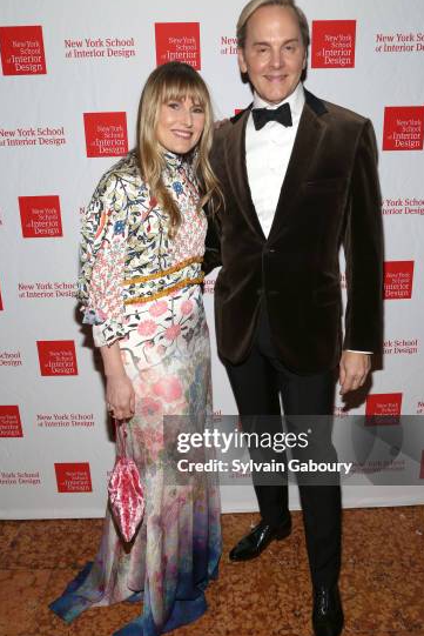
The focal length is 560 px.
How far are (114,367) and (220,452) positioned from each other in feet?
3.74

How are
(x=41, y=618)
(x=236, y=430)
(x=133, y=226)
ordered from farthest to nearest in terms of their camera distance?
(x=236, y=430) → (x=41, y=618) → (x=133, y=226)

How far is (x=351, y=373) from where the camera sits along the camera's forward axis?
2058 millimetres

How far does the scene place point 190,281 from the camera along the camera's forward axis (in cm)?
198

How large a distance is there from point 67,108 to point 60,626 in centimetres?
210

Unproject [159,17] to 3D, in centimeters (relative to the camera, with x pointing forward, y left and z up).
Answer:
(228, 21, 121)

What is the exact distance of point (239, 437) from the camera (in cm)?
279

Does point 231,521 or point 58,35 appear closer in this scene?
point 58,35

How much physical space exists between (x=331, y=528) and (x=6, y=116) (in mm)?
2111

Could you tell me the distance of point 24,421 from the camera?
2.78m

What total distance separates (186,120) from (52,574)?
2.01m

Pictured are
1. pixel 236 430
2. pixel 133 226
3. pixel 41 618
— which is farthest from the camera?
pixel 236 430

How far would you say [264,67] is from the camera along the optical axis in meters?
1.91

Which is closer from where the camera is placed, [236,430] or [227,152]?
[227,152]

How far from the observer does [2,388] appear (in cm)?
273

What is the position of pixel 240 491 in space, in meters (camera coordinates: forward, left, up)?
(2.87, -0.15, -0.90)

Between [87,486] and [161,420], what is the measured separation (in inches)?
45.4

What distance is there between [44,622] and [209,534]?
74 cm

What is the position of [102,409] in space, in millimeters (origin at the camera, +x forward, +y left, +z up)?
(2751, 539, -453)

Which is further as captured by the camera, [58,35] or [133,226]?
[58,35]

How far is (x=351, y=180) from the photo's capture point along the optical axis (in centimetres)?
192

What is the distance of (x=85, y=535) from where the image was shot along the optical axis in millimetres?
2763

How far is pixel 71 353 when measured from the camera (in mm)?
2671
